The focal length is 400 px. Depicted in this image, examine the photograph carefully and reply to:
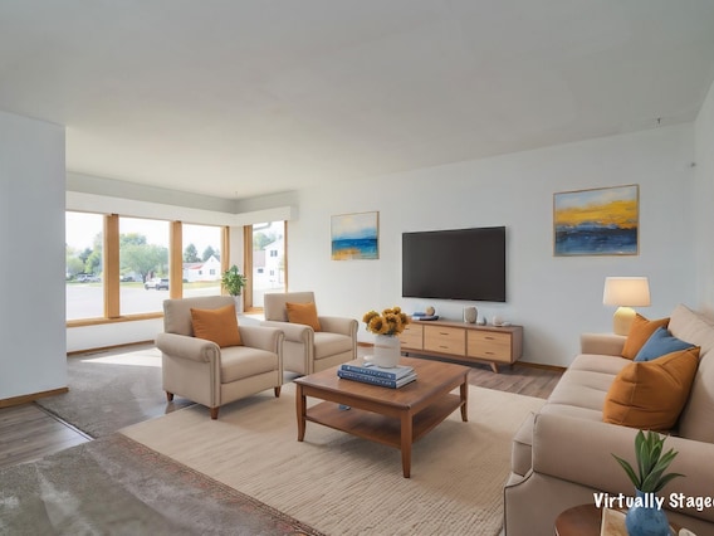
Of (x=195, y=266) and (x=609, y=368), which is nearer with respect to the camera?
(x=609, y=368)

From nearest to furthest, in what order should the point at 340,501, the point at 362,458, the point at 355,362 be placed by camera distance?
the point at 340,501, the point at 362,458, the point at 355,362

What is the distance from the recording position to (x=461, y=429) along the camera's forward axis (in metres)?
3.06

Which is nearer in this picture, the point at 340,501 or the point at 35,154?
the point at 340,501

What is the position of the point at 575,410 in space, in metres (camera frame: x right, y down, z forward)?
(1.12, 0.74, 2.12)

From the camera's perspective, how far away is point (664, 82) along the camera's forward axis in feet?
10.3

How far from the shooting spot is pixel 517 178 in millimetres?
4957

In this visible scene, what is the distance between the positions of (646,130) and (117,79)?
4.90 meters

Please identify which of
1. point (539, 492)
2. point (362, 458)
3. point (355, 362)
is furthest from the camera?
point (355, 362)

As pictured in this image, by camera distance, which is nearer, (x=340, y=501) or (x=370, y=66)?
(x=340, y=501)

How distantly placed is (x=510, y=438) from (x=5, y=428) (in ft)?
12.6

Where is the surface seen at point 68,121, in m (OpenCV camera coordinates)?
(-2.75, -1.40, 3.70)

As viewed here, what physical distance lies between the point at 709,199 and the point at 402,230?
3.35 m

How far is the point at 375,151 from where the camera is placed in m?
4.81

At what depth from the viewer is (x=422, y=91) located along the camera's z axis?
318cm

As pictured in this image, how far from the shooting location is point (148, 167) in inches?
213

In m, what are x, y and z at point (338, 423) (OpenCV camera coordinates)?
(-0.13, 1.06, 2.72)

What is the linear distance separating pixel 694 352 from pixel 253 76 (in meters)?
3.03

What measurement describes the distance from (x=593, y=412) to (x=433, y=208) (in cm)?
386

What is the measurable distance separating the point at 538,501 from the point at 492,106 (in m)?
3.03

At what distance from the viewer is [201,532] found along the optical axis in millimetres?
1860

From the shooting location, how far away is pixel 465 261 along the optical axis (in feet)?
17.4

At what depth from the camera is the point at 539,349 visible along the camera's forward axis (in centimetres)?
484
